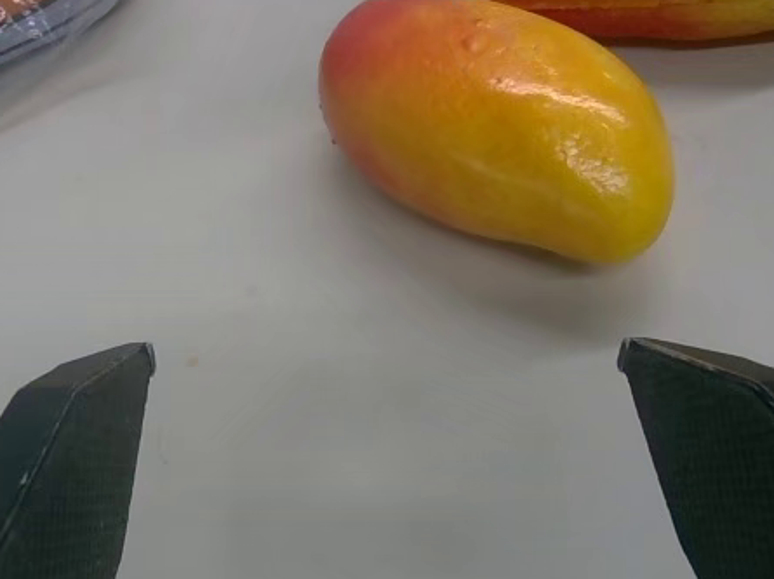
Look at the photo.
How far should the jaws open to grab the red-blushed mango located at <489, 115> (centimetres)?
5.5 cm
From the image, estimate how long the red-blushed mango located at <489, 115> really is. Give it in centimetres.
9.2 cm.
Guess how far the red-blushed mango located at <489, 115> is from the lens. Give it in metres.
0.159 m or so.
